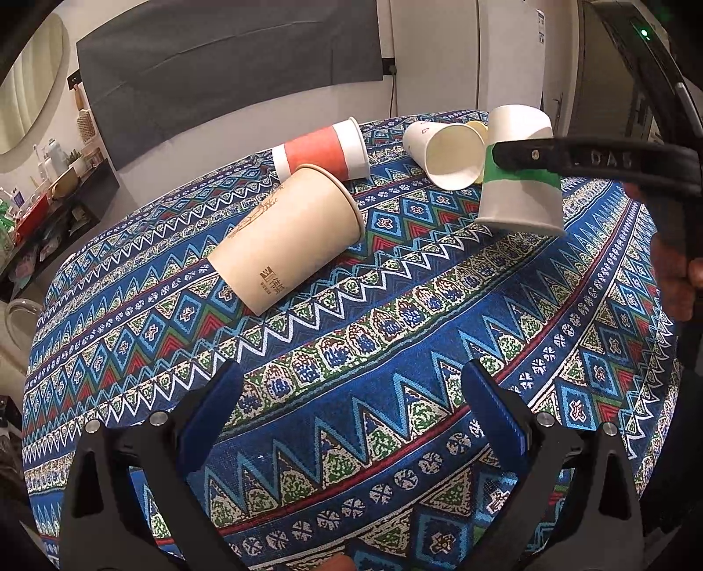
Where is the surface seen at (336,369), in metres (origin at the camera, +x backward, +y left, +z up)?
(-0.145, 0.008, -0.046)

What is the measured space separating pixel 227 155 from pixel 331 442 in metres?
1.053

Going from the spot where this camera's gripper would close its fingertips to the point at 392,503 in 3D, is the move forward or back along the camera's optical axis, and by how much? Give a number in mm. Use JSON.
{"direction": "back", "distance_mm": 36}

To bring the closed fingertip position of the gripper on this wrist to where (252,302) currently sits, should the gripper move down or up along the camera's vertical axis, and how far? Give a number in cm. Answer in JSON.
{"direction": "up", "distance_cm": 2.6}

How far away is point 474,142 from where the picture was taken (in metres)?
0.228

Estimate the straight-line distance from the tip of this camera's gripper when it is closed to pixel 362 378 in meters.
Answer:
0.019

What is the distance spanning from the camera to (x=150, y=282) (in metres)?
0.207

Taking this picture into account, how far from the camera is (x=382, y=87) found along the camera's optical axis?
958 millimetres

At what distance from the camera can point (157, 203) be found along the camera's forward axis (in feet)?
1.064

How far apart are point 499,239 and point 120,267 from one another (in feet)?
1.302

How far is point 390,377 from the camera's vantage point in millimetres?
139

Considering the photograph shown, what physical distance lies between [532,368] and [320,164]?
243 millimetres

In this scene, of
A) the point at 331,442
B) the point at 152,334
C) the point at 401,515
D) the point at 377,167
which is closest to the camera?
the point at 401,515

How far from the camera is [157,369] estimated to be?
0.480ft

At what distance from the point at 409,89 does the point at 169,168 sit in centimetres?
102.8

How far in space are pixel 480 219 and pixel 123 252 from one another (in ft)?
1.246

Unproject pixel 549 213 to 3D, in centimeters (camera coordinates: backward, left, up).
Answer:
(-13.1, -12.4, 4.6)

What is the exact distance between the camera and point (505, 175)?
14.2 cm

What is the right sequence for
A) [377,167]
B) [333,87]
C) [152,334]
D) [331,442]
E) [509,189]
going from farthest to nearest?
1. [333,87]
2. [377,167]
3. [152,334]
4. [509,189]
5. [331,442]

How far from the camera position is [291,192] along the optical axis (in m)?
0.150

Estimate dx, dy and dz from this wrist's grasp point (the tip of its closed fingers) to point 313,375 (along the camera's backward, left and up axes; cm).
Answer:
(-1.2, 2.0, -1.4)

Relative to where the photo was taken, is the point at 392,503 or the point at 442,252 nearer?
the point at 392,503

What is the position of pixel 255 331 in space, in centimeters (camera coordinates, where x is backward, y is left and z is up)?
(-16.4, 6.1, -2.9)

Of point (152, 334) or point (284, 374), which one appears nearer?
point (284, 374)

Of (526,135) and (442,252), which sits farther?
(442,252)

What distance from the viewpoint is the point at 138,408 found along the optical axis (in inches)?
5.00

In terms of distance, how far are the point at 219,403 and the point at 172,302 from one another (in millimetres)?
144
